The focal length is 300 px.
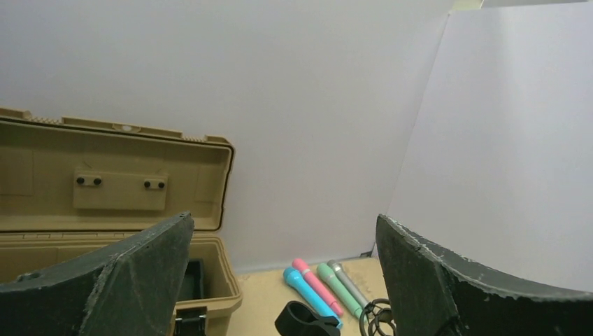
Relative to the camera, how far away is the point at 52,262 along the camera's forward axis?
1.923 ft

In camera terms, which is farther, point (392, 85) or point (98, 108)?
point (392, 85)

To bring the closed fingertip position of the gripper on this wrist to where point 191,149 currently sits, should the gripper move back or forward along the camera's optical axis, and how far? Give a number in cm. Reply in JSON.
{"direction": "forward", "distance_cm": 52.1}

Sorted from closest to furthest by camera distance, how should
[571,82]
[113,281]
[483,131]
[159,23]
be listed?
[113,281]
[159,23]
[571,82]
[483,131]

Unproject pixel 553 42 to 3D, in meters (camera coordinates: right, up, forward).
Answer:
(0.638, 0.324, 0.751)

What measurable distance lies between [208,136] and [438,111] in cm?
76.5

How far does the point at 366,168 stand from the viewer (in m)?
1.034

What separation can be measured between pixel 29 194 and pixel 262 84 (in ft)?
1.750

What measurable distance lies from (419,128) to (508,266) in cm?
51.2

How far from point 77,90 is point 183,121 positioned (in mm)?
202

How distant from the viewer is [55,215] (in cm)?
61.1

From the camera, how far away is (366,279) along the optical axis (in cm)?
102.1

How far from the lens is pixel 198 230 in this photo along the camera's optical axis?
2.387 ft

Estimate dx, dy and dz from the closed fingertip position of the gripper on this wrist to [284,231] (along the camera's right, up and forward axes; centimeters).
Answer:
(-4.4, -16.9, 80.9)

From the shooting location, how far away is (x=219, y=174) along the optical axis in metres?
0.719

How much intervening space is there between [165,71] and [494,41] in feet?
2.957

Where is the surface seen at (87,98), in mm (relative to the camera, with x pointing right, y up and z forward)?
(-421, 142, 586)

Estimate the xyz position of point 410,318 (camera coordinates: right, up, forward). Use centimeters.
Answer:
(3.7, -5.0, 10.1)

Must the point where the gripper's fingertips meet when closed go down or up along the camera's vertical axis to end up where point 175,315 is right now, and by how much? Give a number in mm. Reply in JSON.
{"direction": "down", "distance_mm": 215}

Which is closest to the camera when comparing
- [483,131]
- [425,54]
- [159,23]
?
[159,23]

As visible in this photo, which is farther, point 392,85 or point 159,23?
point 392,85

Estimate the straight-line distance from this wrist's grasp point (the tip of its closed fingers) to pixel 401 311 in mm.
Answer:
65

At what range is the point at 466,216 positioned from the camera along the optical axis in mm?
908

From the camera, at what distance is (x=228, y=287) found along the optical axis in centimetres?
59.3

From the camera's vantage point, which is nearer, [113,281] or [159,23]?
[113,281]

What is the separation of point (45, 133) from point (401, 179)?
40.70 inches

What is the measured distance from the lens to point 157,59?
0.619 meters
